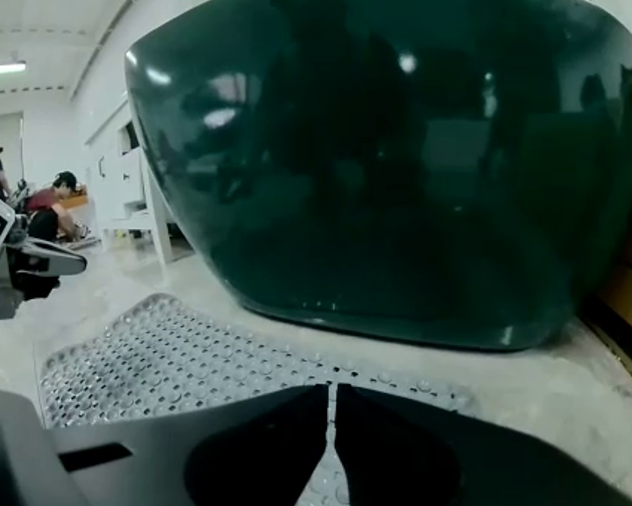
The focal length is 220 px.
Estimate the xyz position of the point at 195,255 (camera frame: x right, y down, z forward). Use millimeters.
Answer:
(-554, 2, 982)

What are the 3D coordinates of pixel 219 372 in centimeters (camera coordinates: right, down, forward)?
(-14.9, 17.6, 29.8)

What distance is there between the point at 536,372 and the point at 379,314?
287 millimetres

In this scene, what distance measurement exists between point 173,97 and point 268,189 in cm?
24.6

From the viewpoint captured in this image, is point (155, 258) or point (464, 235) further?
point (155, 258)

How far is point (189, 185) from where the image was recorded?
0.38 m

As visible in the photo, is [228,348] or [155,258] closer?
[228,348]

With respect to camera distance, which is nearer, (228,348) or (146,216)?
(228,348)

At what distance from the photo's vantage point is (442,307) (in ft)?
0.97

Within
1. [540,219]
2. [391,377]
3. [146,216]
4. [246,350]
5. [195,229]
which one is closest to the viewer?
[540,219]

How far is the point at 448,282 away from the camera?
0.28 meters

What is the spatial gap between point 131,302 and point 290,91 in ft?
2.21

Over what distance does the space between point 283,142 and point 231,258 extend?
0.24 metres

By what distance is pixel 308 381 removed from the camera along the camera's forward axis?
27.3cm

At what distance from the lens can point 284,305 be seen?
0.42m

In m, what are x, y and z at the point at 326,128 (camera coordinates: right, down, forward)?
(0.010, -0.148, 0.253)

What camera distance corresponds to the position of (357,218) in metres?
0.29

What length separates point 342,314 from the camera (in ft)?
1.22

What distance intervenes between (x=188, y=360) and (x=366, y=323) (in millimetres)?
306

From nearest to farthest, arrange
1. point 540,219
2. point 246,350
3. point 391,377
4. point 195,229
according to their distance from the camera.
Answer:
1. point 540,219
2. point 391,377
3. point 246,350
4. point 195,229

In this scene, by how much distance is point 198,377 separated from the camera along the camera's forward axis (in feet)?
0.94

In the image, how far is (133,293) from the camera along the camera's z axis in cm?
60.7

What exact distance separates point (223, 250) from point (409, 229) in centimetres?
33.1
